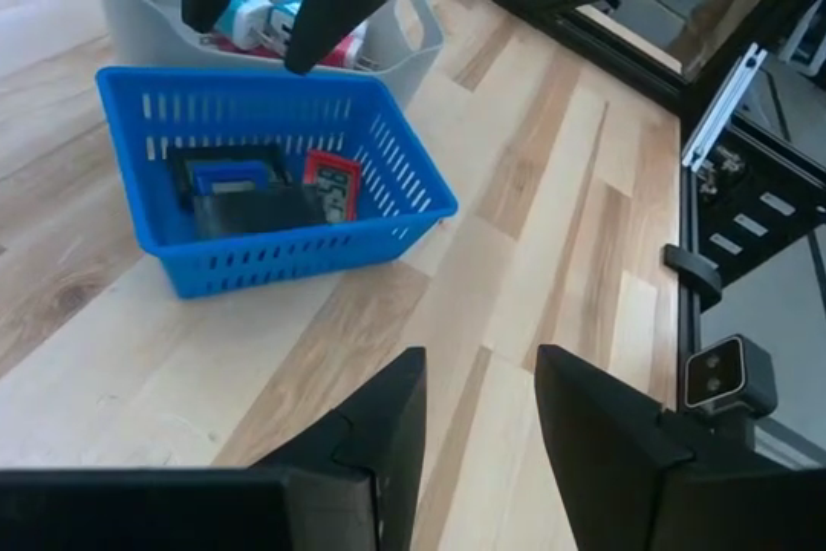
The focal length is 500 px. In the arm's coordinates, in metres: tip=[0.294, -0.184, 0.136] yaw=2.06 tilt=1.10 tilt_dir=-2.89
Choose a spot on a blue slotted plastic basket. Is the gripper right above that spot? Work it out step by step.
Blue slotted plastic basket: at (182, 107)
Where the gripper would land: (326, 524)
Gap right in the picture: about -0.117 m
Gap up in the picture: about 0.181 m
Picture right, in the arm's axes = (cos(yaw), sin(yaw)) = (cos(2.06), sin(2.06)) = (-0.470, 0.883)
Picture up, in the arm's axes = (-sin(yaw), cos(yaw)) = (-0.883, -0.470)
Move = gap right * picture right + gap up * picture up = -0.117 * (-0.470, 0.883) + 0.181 * (-0.883, -0.470) = (-0.105, -0.188) m
Target = tip + move = (0.294, -0.184) + (-0.105, -0.188) = (0.189, -0.372) m
Length of the move = sqrt((-0.105)^2 + (-0.188)^2) = 0.215 m
Lined up (within 0.02 m)? 0.215 >= 0.02, so no
